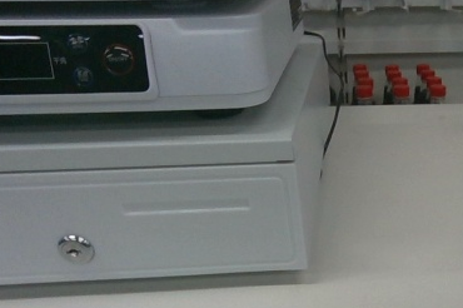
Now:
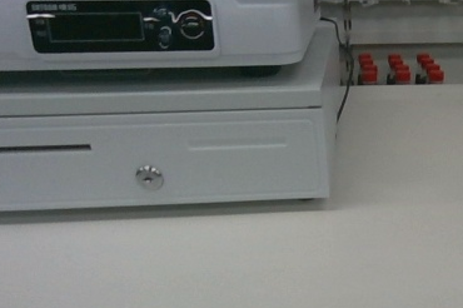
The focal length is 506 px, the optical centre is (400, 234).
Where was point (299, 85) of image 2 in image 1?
[266, 133]
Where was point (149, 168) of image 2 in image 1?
[75, 238]
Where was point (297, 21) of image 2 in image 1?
[261, 52]
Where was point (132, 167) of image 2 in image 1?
[52, 236]
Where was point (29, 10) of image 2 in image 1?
out of view
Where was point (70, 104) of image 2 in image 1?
out of view
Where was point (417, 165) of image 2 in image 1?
[418, 215]
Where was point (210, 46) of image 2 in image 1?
[144, 86]
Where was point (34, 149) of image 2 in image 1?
out of view
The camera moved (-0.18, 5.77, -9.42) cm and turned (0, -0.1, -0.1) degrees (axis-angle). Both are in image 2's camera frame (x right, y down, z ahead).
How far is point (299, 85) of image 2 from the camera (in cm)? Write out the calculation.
Same point in image 1: (266, 133)
Lens distortion: small
Corrected for the turn = (266, 133) rotated by (0, 0.1, 0.1) degrees = (267, 133)
Parallax in y = 133 - 85 = 48 px
Pixels from centre = 133 - 234 = -101 px
Depth = (focal length × move down - pixels from centre × move ahead) / parallax = (506 × 5.77 - (-101) × (-9.42)) / 48 = (2919.62 - 951.42) / 48 = 1968.2 / 48 = 41.0 cm
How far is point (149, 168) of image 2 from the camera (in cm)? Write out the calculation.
Same point in image 1: (75, 238)
Lens distortion: small
Corrected for the turn = (75, 238) rotated by (0, 0.1, 0.1) degrees = (76, 237)
Parallax in x = 76 - 149 = -73 px
Pixels from centre = 76 - 400 = -324 px
Depth = (focal length × move right - pixels from centre × move ahead) / parallax = (506 × (-0.18) - (-324) × (-9.42)) / (-73) = (-91.08 - 3052.08) / (-73) = -3143.16 / (-73) = 43.1 cm
